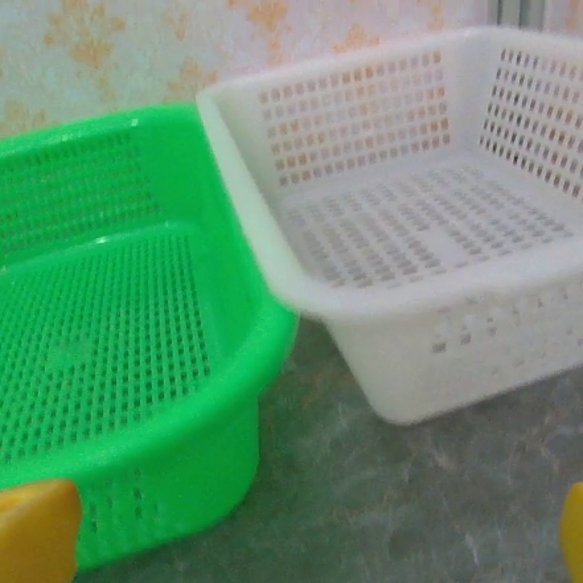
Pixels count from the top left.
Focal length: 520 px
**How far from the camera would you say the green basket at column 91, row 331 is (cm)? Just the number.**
34.0

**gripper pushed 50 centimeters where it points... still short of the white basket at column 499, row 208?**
No

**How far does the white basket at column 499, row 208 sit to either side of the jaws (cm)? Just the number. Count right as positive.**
13.4

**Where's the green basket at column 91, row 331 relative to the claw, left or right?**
left

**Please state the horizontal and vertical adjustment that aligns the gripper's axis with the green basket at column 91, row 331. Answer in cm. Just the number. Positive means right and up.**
[-15.2, -8.7]

